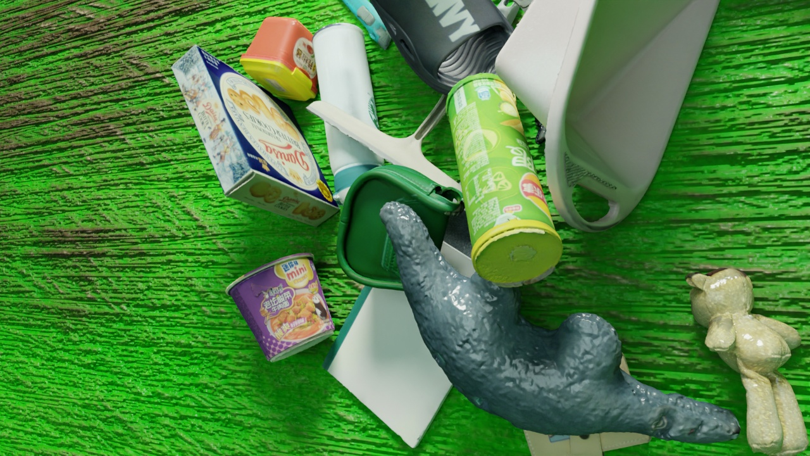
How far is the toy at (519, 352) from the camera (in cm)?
52.4
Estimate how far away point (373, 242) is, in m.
0.57
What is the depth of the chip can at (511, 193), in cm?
52.5
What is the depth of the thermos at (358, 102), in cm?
70.1
